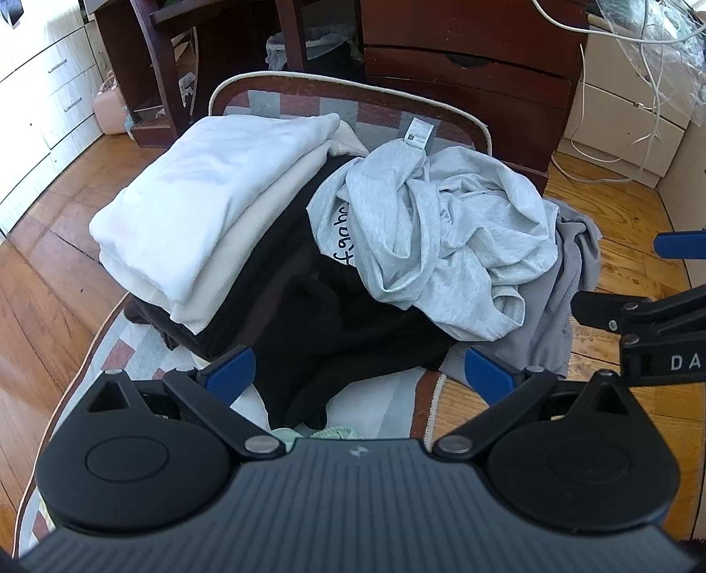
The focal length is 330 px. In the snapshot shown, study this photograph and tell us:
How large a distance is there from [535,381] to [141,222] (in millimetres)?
377

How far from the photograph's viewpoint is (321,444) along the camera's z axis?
0.064 m

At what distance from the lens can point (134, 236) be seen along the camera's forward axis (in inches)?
11.71

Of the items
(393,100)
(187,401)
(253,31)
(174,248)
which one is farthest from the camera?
(253,31)

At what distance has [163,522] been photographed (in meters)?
0.037

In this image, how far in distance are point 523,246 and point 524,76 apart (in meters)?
0.268

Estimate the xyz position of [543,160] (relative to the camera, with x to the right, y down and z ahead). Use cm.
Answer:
(31.2, -21.6, 46.4)

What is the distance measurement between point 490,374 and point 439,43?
1.550ft

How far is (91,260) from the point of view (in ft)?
1.769

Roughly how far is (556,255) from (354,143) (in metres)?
0.325

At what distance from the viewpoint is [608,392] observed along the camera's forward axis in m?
0.075

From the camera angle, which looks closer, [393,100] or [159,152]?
[393,100]

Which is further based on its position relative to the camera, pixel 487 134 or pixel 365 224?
pixel 487 134

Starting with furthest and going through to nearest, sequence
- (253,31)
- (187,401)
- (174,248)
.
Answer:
(253,31) → (174,248) → (187,401)

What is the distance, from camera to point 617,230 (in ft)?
1.538

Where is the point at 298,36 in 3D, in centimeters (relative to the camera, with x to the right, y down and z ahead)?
(-8.4, -35.5, 36.2)

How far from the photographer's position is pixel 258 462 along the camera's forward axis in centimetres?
5.7

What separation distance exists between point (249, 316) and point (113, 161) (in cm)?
89.7

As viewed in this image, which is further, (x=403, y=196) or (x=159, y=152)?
(x=159, y=152)

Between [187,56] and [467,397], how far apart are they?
0.914m

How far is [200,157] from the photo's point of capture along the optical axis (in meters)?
0.354

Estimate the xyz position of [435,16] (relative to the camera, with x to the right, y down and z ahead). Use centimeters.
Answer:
(10.9, -38.3, 34.0)

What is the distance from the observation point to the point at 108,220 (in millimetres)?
308
